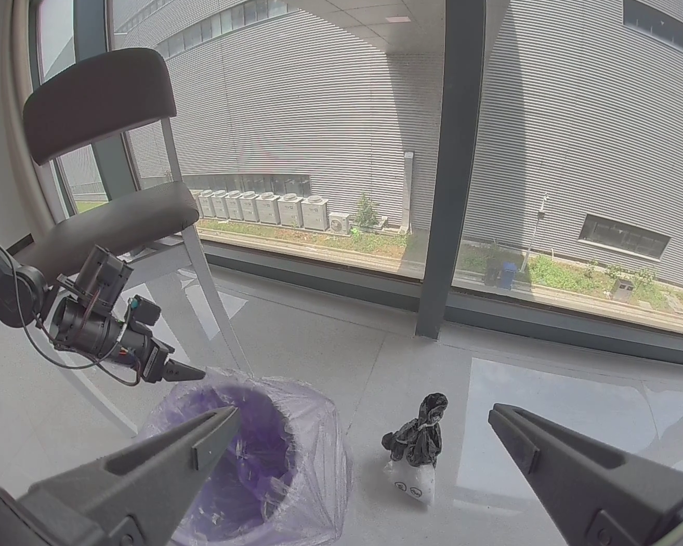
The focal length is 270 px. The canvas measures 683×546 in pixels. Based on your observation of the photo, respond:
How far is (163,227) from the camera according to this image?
357 millimetres

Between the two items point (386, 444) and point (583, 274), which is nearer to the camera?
point (386, 444)

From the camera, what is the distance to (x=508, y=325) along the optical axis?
64.3 cm

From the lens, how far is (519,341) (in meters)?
0.61

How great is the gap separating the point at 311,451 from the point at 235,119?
0.88 m

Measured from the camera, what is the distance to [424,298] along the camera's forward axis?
2.019ft

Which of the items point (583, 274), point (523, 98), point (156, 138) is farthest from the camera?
point (156, 138)

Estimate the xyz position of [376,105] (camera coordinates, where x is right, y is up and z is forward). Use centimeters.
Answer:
(7.6, 39.1, 56.9)

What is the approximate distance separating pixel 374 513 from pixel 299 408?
0.27 m

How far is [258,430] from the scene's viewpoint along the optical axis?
34.4cm

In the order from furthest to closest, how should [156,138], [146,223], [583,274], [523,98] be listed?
[156,138]
[583,274]
[523,98]
[146,223]

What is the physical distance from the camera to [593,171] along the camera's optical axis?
426mm

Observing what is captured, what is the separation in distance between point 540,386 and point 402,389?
0.33 meters

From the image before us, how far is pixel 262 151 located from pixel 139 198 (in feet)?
1.36

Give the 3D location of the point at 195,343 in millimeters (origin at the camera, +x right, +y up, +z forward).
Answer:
(-431, -205, 733)

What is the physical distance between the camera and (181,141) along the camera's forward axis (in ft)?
2.95

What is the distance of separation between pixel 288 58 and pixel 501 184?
61.6 centimetres

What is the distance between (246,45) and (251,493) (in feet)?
3.23

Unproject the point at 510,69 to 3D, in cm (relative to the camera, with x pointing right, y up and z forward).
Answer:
(33.6, 42.0, 41.0)

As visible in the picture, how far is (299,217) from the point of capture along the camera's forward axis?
85.7 cm

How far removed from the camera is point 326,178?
739mm

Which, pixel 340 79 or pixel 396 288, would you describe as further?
pixel 396 288

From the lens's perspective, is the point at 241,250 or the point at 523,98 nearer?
the point at 523,98
